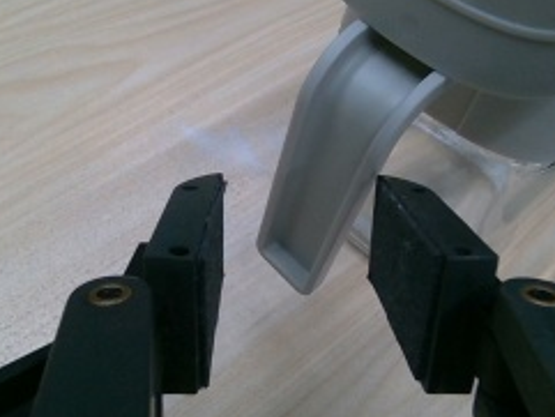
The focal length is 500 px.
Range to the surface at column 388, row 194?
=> 10.2 cm
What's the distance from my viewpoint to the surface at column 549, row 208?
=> 20.4 cm
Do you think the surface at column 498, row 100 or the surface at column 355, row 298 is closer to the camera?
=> the surface at column 498, row 100
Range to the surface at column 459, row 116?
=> 11.6 cm
